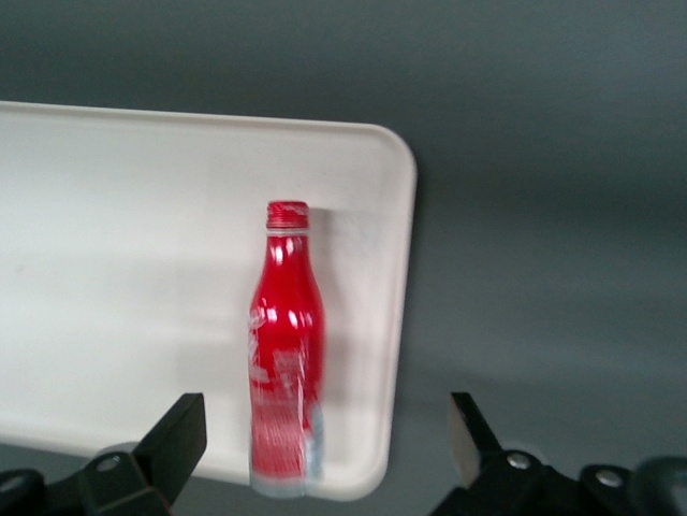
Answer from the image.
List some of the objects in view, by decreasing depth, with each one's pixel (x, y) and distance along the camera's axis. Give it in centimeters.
- white tray: [132, 244], 32.7 cm
- red bottle: [287, 311], 27.3 cm

